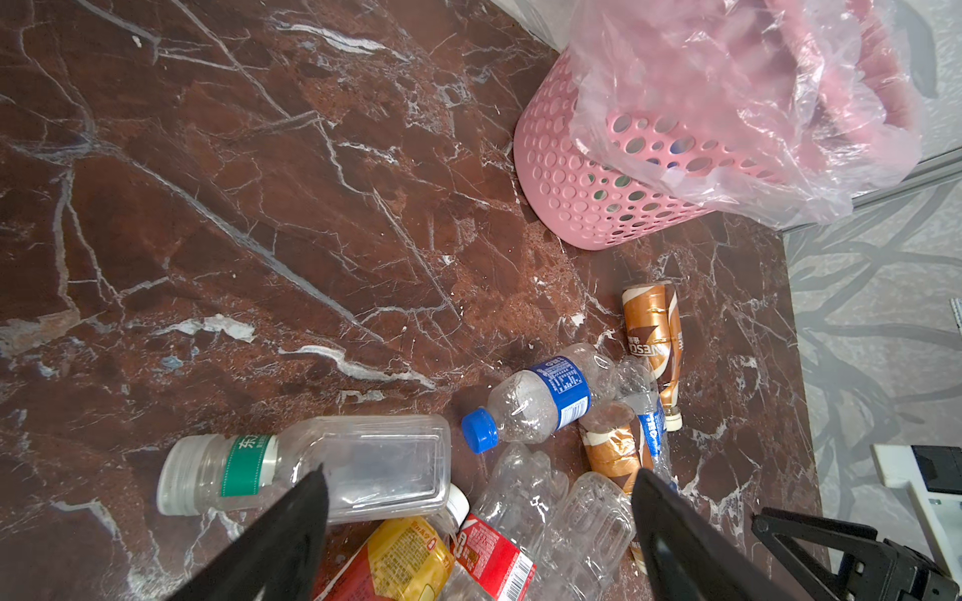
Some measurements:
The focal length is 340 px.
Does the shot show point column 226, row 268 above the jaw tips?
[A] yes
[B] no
[A]
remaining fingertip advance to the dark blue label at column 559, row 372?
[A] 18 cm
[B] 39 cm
[A]
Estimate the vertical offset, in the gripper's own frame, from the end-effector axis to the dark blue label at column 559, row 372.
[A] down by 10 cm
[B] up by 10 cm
[A]
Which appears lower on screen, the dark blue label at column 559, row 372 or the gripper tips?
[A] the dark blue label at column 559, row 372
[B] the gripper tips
[B]
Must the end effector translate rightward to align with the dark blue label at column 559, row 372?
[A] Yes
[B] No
[A]
